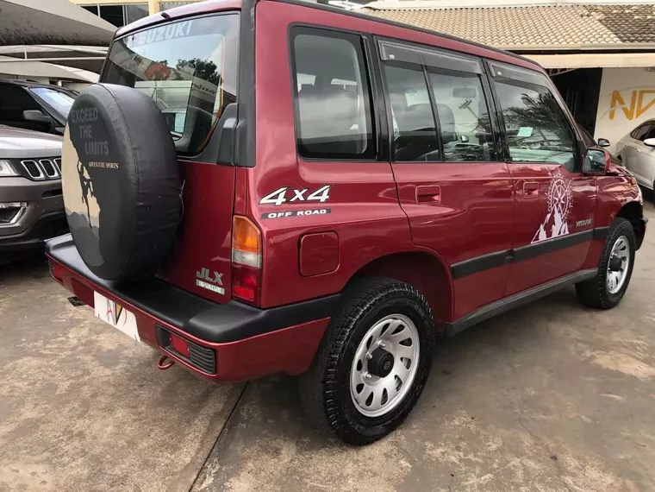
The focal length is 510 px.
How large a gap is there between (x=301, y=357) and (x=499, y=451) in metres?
1.09

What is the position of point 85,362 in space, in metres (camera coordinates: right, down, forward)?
(-1.49, 0.71, 3.14)

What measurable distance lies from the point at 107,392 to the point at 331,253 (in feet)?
5.44

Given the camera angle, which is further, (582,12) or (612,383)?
(582,12)

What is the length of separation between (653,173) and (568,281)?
281 inches

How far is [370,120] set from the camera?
224cm

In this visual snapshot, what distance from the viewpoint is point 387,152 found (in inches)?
89.8

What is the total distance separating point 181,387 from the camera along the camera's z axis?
2.87 m

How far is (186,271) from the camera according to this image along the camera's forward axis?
215cm

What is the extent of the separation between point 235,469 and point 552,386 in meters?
1.88

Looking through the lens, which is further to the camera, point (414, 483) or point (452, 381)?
point (452, 381)

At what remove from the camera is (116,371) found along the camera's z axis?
3.04 metres

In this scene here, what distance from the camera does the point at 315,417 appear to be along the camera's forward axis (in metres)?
2.20

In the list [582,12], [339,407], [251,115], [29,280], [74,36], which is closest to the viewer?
[251,115]

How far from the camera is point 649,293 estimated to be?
4.63 meters

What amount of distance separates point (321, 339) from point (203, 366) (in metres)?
0.50

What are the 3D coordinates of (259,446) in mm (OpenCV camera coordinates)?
(-317, 939, 2389)

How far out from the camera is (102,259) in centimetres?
206

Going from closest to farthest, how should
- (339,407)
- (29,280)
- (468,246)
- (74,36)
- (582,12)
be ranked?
(339,407) < (468,246) < (29,280) < (74,36) < (582,12)

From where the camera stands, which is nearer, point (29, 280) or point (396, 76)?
point (396, 76)

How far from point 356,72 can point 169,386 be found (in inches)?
77.8

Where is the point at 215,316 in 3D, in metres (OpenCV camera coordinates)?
(-0.42, 0.26, 1.90)

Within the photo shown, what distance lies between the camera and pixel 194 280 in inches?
83.6
